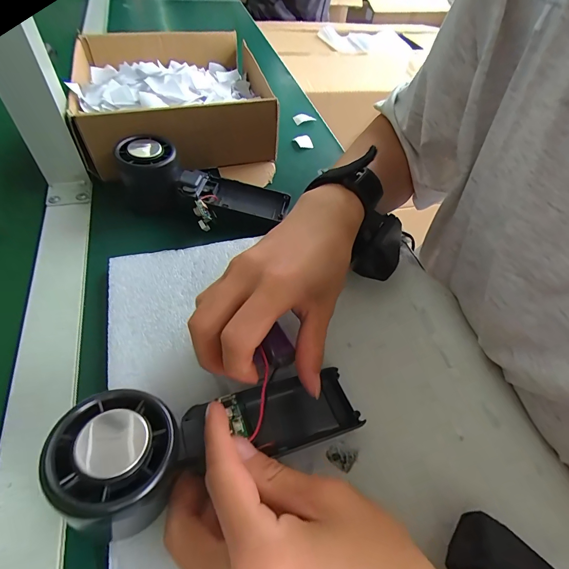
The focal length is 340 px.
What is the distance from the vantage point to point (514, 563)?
159mm

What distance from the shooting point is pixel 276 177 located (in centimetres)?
39.3

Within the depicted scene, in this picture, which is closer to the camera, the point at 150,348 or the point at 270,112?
the point at 150,348

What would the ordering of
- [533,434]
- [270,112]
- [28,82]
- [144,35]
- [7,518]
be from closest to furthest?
[7,518] → [533,434] → [28,82] → [270,112] → [144,35]

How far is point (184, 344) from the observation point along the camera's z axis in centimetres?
24.7

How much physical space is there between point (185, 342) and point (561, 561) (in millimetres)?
255

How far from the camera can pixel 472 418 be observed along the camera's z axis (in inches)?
9.04

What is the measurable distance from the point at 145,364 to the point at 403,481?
182 mm

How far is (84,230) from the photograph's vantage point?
1.051 ft

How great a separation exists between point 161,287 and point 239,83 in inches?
12.43

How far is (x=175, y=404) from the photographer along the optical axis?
0.723ft

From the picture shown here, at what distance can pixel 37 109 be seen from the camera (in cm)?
30.0

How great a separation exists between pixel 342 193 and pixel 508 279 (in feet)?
0.40

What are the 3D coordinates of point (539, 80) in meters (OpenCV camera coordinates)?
(0.141, -0.113, 0.189)

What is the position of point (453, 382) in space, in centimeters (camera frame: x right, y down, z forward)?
(12.0, 7.0, 24.3)

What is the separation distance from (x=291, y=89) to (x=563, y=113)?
1071 mm

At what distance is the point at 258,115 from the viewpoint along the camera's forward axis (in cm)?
36.1

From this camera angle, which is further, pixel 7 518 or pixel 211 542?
pixel 7 518

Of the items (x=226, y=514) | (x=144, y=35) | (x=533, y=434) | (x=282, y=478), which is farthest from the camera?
(x=144, y=35)

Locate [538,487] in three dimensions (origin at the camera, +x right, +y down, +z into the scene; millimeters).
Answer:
(152, 122, 205)

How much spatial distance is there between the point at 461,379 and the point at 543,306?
0.250ft

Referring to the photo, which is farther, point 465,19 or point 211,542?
point 465,19

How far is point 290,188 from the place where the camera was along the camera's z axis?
398 millimetres
